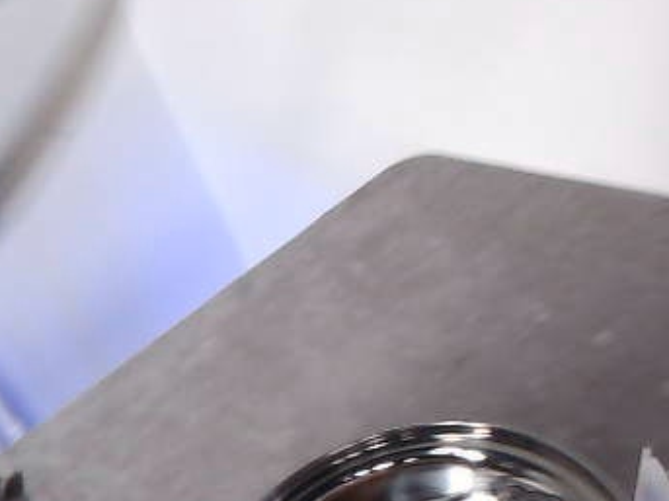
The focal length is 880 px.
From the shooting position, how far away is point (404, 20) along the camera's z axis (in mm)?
1024

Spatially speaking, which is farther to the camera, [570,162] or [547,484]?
[570,162]

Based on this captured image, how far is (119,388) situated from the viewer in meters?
0.900

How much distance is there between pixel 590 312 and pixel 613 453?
0.537ft

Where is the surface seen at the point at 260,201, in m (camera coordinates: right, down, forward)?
(-0.130, -0.085, 1.558)

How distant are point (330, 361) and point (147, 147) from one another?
897 millimetres

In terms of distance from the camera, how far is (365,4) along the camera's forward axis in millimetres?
1060

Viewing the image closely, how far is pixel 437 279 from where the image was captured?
34.21 inches

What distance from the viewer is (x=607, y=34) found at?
0.821m

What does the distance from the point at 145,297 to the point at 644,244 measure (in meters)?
1.089

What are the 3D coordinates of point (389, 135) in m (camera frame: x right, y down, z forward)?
(0.071, -0.150, 1.165)

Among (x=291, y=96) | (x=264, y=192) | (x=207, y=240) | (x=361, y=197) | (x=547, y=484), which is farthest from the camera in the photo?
(x=207, y=240)

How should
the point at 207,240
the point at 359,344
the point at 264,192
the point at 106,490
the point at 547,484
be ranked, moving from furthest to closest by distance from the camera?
the point at 207,240 → the point at 264,192 → the point at 359,344 → the point at 106,490 → the point at 547,484

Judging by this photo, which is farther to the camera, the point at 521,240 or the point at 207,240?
the point at 207,240

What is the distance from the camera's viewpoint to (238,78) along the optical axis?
1.379m

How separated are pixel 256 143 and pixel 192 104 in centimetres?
17.4

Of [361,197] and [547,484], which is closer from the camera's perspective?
[547,484]

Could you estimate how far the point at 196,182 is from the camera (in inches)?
65.83

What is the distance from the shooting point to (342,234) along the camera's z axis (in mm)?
1009

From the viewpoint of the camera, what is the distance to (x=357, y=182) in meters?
1.285

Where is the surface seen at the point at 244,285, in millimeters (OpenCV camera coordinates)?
(-101, 40, 989)

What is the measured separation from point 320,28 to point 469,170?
0.283 meters

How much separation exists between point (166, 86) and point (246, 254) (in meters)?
0.354
